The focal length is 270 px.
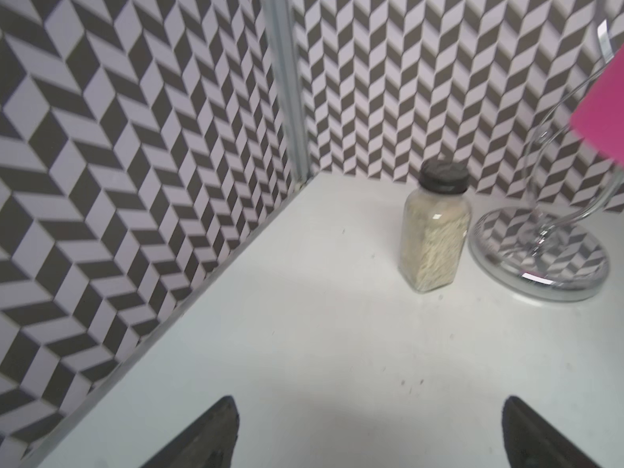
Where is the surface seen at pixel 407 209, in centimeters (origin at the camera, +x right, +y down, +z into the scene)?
(9.0, -2.1, 23.5)

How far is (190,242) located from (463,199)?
311 millimetres

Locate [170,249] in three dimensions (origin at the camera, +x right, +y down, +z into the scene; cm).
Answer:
(-15.6, 1.8, 33.2)

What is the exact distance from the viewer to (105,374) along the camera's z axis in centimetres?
28.5

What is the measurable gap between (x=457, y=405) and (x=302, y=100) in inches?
18.31

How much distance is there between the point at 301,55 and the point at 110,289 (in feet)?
1.295

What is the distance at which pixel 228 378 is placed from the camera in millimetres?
233

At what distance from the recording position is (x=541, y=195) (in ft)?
1.274

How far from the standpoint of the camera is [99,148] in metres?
0.255

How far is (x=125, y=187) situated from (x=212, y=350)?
0.162m

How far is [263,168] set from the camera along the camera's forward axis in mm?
458

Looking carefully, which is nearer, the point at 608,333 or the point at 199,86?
the point at 608,333

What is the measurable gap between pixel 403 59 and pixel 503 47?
132mm

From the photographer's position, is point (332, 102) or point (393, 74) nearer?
point (393, 74)

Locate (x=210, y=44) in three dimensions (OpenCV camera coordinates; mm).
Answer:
(-112, -205, 345)

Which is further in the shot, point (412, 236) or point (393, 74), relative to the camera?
point (393, 74)

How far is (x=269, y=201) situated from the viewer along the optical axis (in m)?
0.481

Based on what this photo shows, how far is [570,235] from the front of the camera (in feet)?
0.904

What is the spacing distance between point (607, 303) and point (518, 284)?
0.087m

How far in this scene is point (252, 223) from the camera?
451 millimetres

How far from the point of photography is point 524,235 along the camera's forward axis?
11.23 inches

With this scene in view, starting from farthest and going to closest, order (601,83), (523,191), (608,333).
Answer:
1. (523,191)
2. (608,333)
3. (601,83)

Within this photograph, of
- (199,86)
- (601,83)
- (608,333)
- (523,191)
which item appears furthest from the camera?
(523,191)
